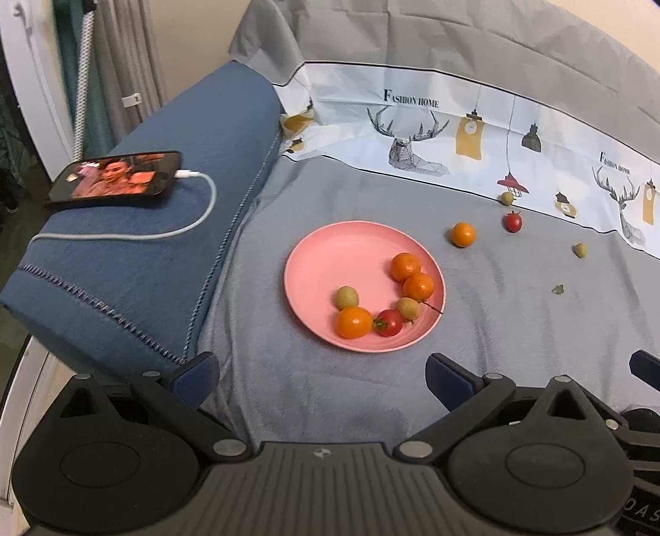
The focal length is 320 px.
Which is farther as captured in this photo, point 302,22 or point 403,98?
point 403,98

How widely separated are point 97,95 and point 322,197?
25.91 inches

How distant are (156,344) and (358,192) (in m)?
0.402

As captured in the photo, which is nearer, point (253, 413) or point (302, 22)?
point (253, 413)

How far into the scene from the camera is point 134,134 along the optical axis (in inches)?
13.91

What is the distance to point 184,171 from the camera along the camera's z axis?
28.3 centimetres

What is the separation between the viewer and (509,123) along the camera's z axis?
602 millimetres

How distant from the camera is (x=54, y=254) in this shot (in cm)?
20.6

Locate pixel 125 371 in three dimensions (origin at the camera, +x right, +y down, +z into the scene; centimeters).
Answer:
(-16.7, 8.3, 21.0)

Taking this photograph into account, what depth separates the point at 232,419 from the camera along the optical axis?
289 mm

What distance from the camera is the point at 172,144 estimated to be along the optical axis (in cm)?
33.8

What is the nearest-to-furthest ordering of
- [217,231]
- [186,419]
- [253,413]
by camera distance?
1. [186,419]
2. [253,413]
3. [217,231]

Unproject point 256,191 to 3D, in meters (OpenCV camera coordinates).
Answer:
(-0.122, -0.130, 0.514)

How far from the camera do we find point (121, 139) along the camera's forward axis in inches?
26.29

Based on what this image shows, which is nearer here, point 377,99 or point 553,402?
point 553,402

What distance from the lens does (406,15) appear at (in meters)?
0.493

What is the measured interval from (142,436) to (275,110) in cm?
59.8

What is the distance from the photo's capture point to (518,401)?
0.257 ft

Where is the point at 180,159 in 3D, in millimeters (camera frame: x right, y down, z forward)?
(-157, -116, 294)

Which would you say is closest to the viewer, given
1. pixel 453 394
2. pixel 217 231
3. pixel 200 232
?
pixel 453 394

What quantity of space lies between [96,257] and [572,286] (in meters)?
0.648

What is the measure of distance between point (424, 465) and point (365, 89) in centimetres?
71.2

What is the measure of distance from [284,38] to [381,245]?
1.576ft
